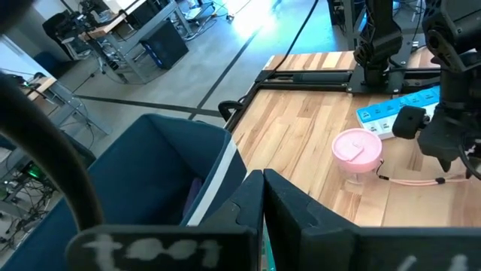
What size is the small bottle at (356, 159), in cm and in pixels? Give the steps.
Real size ~ 12.0 cm
Edges: (356, 129), (356, 184)
Apparent size = 184 - 129 = 55 px
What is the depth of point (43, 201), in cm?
251.3
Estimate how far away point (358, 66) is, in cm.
69.5
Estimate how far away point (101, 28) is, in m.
2.944
